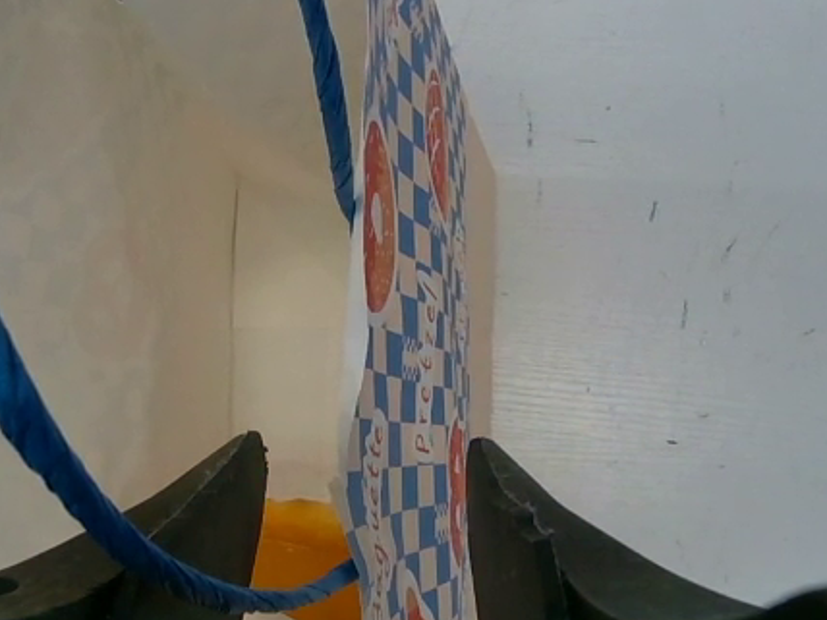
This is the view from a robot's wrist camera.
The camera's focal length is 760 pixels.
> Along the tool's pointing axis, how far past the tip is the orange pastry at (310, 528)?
11cm
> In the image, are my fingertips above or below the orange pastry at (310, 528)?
above
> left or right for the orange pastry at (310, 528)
left
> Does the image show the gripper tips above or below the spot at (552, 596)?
above
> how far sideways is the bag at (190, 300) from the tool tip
left by 9cm
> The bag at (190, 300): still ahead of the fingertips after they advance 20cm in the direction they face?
no
